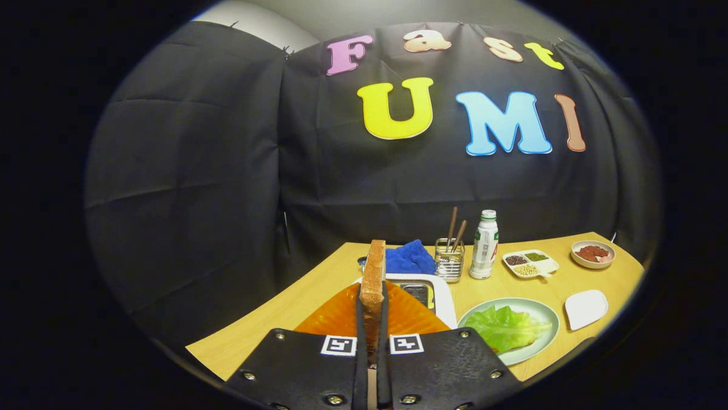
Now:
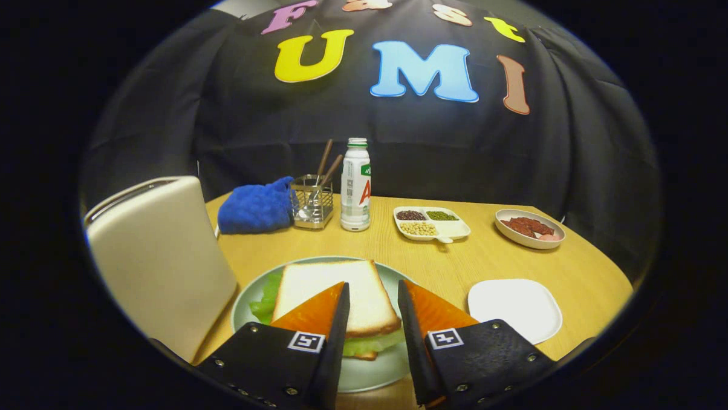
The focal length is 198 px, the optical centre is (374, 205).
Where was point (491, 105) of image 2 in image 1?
[559, 149]
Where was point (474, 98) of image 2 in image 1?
[549, 148]
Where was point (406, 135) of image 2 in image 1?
[501, 189]
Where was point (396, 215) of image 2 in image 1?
[506, 261]
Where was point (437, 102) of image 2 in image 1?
[521, 156]
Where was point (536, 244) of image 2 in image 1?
[598, 266]
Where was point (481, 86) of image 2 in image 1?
[550, 133]
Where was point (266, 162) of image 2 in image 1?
[373, 217]
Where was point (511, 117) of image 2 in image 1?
[573, 157]
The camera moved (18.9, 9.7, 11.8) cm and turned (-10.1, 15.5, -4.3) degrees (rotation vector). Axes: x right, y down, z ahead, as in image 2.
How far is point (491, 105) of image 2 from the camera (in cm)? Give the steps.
Same point in image 1: (559, 149)
Lens distortion: too large to triangulate
Depth ≈ 50.7 cm
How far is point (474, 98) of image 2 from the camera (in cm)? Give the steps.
Same point in image 1: (549, 148)
Lens distortion: too large to triangulate
Depth ≈ 50.4 cm
